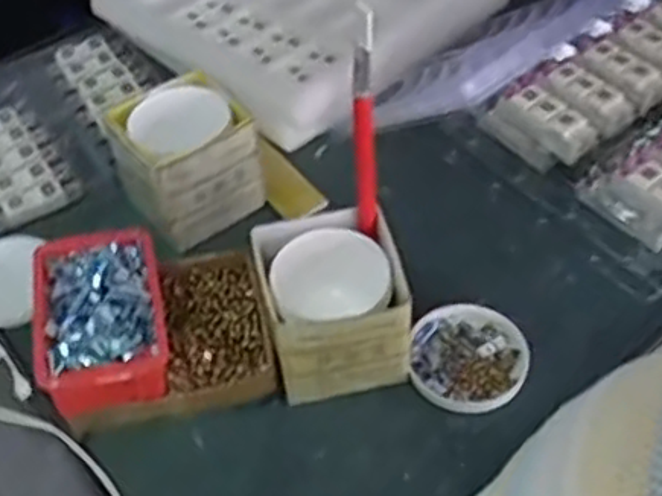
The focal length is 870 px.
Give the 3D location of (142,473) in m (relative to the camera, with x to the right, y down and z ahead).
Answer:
(-0.151, 0.181, 0.690)

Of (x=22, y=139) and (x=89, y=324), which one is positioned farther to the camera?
(x=22, y=139)

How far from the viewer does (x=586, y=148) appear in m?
0.855

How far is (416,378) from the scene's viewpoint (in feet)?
2.422

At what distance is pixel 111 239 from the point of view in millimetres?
749

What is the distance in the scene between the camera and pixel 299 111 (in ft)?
3.065

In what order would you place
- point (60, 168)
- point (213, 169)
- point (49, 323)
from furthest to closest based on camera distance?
1. point (60, 168)
2. point (213, 169)
3. point (49, 323)

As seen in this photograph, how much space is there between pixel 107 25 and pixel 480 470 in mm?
724

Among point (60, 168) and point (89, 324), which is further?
point (60, 168)

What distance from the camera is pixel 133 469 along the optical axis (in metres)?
0.688

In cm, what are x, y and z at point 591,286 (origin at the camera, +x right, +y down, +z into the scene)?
(24.3, 3.6, 82.0)

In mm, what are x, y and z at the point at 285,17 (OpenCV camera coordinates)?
(-54, -271, 1019)

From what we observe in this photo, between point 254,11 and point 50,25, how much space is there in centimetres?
74.3

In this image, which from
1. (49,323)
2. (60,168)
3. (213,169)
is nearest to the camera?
(49,323)

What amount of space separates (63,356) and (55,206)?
0.912ft

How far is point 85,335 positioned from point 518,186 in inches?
17.42

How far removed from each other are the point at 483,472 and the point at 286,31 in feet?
1.795

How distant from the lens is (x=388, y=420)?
730 millimetres

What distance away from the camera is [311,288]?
753 millimetres

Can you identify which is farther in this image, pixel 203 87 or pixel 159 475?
pixel 203 87

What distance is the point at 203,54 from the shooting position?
975mm

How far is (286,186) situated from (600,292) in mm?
334

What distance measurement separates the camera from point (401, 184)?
920mm
